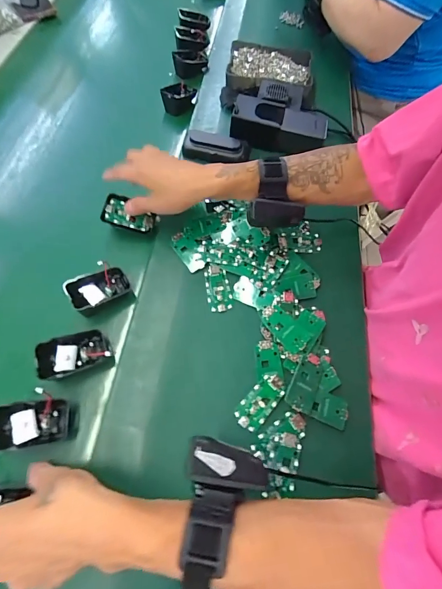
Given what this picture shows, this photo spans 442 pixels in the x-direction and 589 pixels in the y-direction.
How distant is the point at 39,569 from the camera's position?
296 millimetres

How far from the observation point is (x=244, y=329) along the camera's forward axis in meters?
0.439

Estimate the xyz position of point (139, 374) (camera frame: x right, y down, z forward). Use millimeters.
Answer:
(-93, 90, 418)

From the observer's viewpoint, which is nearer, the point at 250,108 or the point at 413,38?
the point at 250,108

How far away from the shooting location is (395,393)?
1.157ft

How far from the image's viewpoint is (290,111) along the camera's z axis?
0.511m

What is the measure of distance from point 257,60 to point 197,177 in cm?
38.9

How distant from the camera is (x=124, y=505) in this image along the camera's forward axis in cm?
28.7

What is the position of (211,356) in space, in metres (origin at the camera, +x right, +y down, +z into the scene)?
(-0.009, 0.074, 0.434)

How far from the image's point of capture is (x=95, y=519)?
0.930 feet

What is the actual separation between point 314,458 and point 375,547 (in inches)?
4.66

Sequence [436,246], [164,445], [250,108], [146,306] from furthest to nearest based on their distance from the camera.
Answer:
[250,108]
[146,306]
[164,445]
[436,246]

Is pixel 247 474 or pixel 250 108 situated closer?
pixel 247 474

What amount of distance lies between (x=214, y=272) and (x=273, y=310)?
95 mm

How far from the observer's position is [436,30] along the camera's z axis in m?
0.571

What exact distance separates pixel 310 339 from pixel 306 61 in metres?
0.570

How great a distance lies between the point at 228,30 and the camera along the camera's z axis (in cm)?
71.9

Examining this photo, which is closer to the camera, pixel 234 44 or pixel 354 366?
pixel 354 366

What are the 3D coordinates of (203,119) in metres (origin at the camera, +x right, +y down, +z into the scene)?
(-0.030, -0.315, 0.567)

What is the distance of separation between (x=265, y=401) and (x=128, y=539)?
0.176m

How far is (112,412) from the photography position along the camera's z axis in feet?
1.329

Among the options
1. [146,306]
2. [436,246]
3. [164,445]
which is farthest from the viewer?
[146,306]

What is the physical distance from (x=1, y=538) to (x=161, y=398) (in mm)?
164
